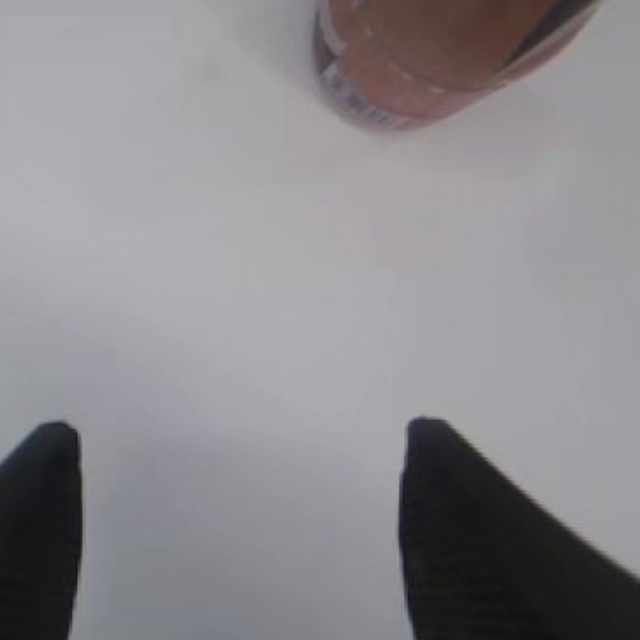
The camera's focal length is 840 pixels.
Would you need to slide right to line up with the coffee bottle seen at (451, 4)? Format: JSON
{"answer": true}
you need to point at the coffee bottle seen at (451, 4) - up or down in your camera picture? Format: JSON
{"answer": "up"}
